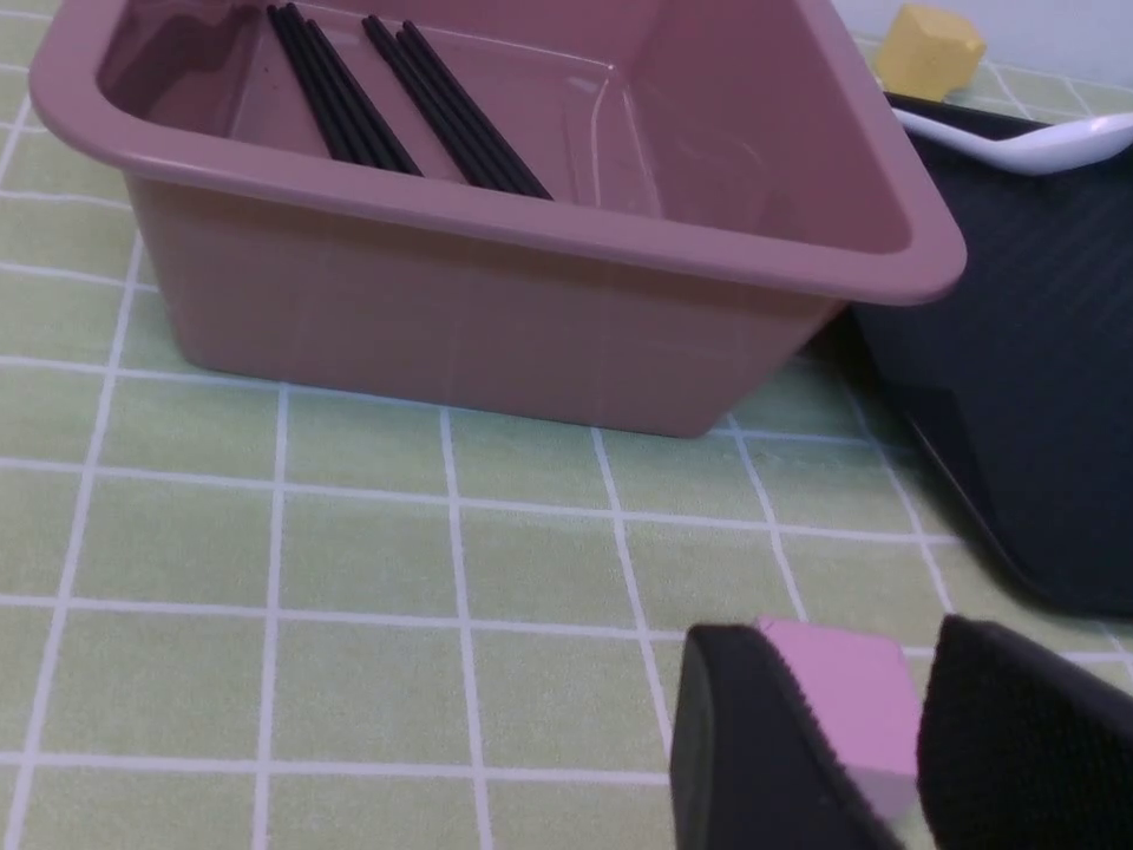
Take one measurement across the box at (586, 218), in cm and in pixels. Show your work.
Physical size ≈ 21.4 cm
Edges: (137, 218), (951, 218)
Size in pixels = 951 - 137 = 814 px
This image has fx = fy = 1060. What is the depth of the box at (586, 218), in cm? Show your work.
Depth = focal length * physical size / size in pixels = 1060 * 21.4 / 814 = 27.9 cm
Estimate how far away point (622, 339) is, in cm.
29.6
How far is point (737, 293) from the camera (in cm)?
27.4
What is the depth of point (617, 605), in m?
0.298
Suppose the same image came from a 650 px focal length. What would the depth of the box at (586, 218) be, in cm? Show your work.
Depth = focal length * physical size / size in pixels = 650 * 21.4 / 814 = 17.1 cm
